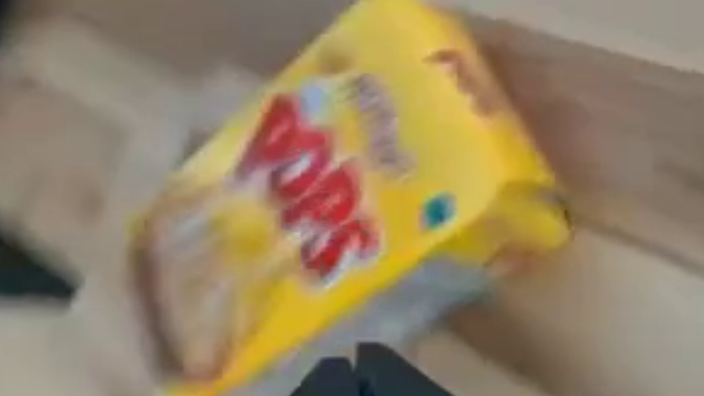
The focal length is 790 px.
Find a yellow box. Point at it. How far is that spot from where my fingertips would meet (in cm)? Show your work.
Where the fingertips would meet: at (353, 375), depth ≈ 10.9 cm
Yellow box: at (367, 189), depth ≈ 19.4 cm
Ahead = object depth - fingertip depth = 19.4 - 10.9 = 8.5 cm
Right of the fingertips ≈ 1.2 cm
Down from the fingertips ≈ -3.1 cm
Total distance = √(ahead² + right² + down²) = √(8.5² + 1.2² + (-3.1)²) = 9.1 cm
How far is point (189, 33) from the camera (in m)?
0.338
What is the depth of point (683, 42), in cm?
19.5
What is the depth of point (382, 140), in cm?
19.6
